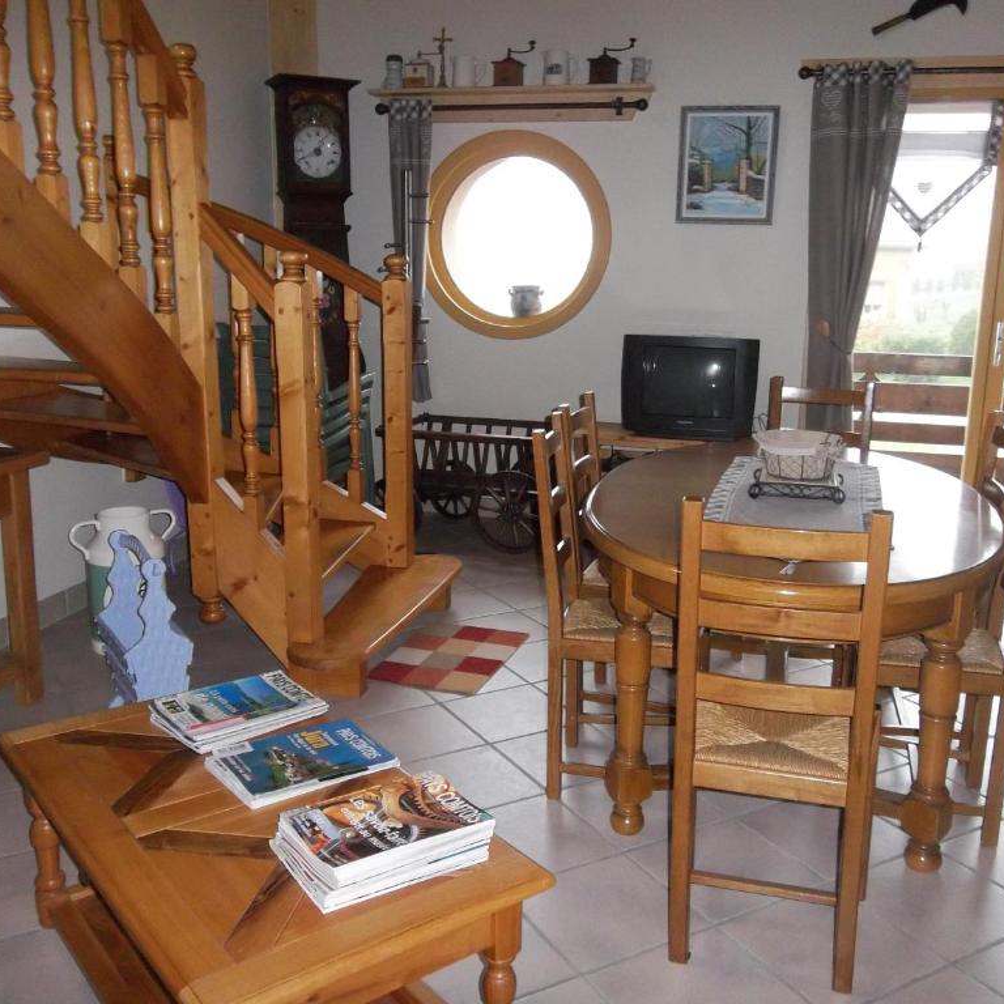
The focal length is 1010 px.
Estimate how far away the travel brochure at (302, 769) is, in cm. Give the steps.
Endpoints: (205, 765), (399, 761)
Real size ≈ 33.0 cm
Size in the image = √((399 − 205)² + (765 − 761)²) = 194 px
Depth = focal length × real size ÷ size in the image = 1010 × 33.0 ÷ 194 = 171.8 cm
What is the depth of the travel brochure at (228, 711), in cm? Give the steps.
Endpoints: (163, 730), (310, 691)
Real size ≈ 28.3 cm
Size in the image = √((310 − 163)² + (730 − 691)²) = 152 px
Depth = focal length × real size ÷ size in the image = 1010 × 28.3 ÷ 152 = 188.0 cm
